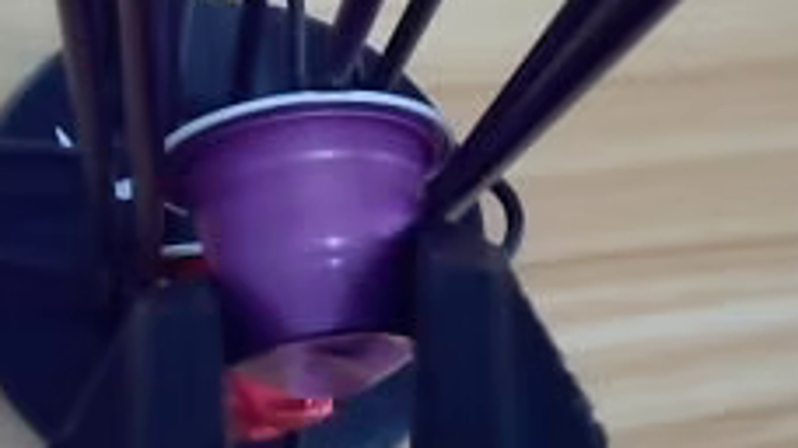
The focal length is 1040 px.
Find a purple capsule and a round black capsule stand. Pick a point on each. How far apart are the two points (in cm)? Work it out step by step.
Purple capsule: at (306, 197), depth ≈ 12.1 cm
Round black capsule stand: at (12, 299), depth ≈ 21.5 cm
Gap in the image plane ≈ 6.2 cm
Depth gap = 21.5 − 12.1 = 9.4 cm
Total distance = √(gap in the image plane² + depth gap²) = √(6.2² + 9.4²) = 11.3 cm
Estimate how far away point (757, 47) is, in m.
0.260
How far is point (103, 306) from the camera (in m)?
0.210
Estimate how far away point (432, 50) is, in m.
0.249
